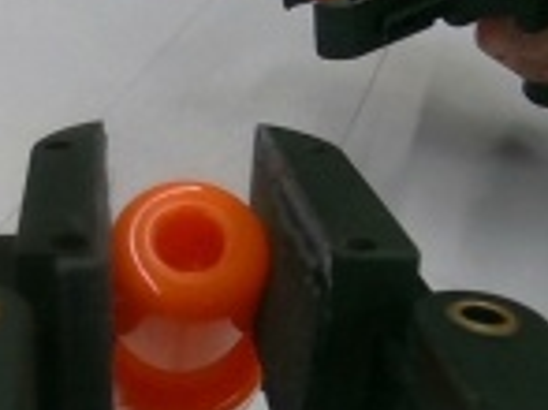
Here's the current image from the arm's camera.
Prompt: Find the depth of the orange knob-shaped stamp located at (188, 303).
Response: ~9.3 centimetres

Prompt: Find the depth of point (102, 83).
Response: ~34.6 centimetres

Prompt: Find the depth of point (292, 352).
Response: ~8.9 centimetres

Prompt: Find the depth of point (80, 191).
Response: ~8.7 centimetres

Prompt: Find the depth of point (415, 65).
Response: ~43.7 centimetres

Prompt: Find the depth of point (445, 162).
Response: ~37.6 centimetres

